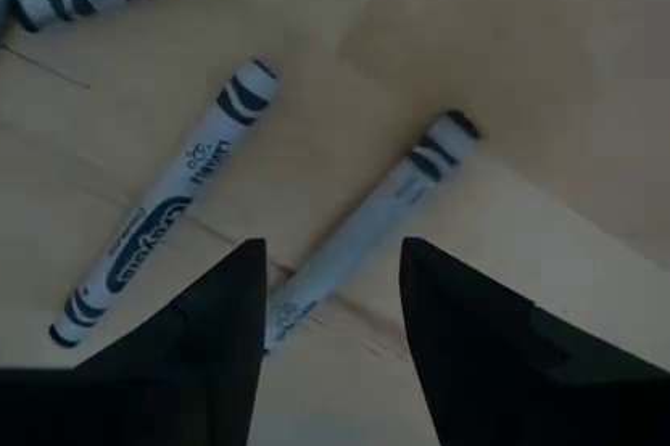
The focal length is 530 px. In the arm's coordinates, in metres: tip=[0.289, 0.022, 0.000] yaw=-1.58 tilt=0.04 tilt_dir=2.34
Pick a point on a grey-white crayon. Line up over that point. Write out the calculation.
Grey-white crayon: at (377, 231)
Going straight down, the gripper lands at: (338, 241)
Gap right in the picture ≈ 0.008 m
Gap up in the picture ≈ 0.002 m
Picture right, in the arm's axes = (cos(yaw), sin(yaw)) = (cos(-1.58), sin(-1.58)) = (-0.009, -1.000)
Picture up, in the arm's axes = (-sin(yaw), cos(yaw)) = (1.000, -0.009)
Move = gap right × picture right + gap up × picture up = 0.008 × (-0.009, -1.000) + 0.002 × (1.000, -0.009) = (0.002, -0.008) m
Target = tip + move = (0.289, 0.022) + (0.002, -0.008) = (0.291, 0.014) m
Distance to move = √(0.002² + (-0.008)²) = 0.008 m
Already lined up (within 0.02 m)? 0.008 < 0.02, so yes
